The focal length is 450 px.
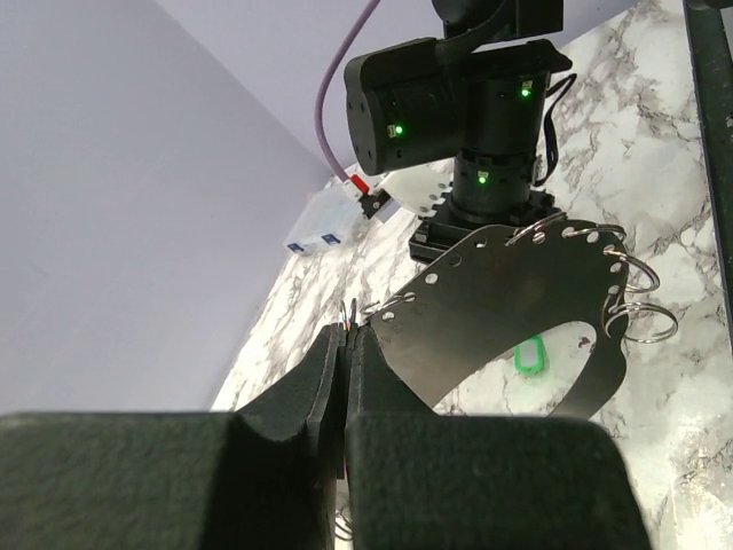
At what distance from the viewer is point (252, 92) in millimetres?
949

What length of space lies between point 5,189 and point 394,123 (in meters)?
0.633

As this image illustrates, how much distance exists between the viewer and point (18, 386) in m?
0.589

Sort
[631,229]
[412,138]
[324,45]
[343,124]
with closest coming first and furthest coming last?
[412,138], [631,229], [324,45], [343,124]

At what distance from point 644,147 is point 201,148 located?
2.377 ft

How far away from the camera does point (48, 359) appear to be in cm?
61.8

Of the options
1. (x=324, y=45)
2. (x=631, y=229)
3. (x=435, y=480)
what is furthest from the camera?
(x=324, y=45)

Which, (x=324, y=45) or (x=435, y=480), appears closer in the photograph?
(x=435, y=480)

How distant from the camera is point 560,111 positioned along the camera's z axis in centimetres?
56.6

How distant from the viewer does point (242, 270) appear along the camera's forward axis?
85.9 centimetres

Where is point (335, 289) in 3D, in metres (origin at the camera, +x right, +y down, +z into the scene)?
(-0.055, 0.013, 0.698)

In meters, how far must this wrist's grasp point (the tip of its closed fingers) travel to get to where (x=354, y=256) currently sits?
0.574

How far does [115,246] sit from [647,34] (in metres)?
0.797

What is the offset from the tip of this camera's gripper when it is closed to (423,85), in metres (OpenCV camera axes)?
(0.037, -0.130, 0.105)

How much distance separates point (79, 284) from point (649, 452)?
724mm

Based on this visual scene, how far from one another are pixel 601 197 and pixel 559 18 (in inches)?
9.01

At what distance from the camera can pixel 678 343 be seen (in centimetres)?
30.4

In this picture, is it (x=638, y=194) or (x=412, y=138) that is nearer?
(x=412, y=138)

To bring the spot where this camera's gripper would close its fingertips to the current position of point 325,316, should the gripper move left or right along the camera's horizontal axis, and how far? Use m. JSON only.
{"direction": "left", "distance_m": 0.059}

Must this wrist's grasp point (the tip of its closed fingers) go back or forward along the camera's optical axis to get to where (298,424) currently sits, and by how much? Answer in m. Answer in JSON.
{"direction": "back", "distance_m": 0.080}

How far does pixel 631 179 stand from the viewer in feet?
1.377

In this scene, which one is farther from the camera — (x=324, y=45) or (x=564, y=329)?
(x=324, y=45)

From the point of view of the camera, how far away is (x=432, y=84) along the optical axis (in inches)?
10.04

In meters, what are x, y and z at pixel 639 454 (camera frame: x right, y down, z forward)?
(0.170, 0.110, 0.281)

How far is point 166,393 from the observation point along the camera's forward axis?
72.1 centimetres

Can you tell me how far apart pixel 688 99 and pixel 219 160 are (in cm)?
74.4

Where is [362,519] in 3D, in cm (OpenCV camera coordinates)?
(-0.1, 1.6, 3.0)
